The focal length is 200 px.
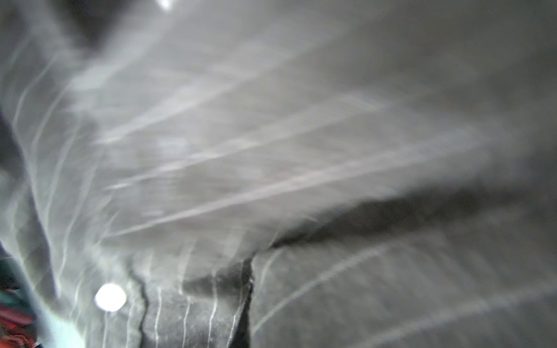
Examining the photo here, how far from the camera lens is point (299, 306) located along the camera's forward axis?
72mm

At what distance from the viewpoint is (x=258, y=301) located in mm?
81
